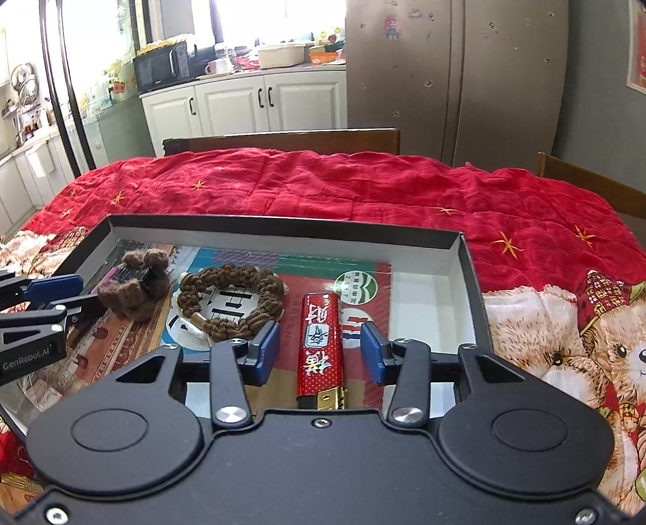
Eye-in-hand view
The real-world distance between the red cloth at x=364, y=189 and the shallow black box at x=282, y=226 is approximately 13.2cm.
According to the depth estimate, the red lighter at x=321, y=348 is 15.7cm from the camera.
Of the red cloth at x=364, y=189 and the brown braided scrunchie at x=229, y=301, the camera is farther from the red cloth.
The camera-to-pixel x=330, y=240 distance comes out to 21.7cm.
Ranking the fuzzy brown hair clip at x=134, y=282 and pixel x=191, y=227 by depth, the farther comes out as pixel x=191, y=227.
